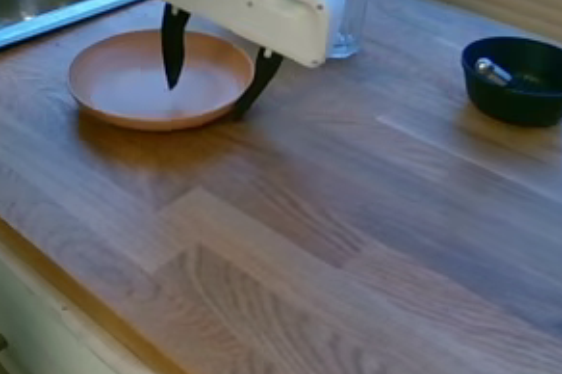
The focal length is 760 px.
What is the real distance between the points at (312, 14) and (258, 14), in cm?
5.0
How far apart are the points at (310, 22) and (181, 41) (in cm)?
13.7
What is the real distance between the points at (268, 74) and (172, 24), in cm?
10.3
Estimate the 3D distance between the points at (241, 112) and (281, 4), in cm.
12.6
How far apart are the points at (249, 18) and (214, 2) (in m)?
0.035
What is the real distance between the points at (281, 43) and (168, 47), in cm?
12.3
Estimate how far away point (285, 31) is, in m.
0.654
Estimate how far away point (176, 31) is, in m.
0.717
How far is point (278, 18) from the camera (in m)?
0.651
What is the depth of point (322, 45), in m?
0.641
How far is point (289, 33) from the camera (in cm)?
65.3
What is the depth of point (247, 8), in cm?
66.1
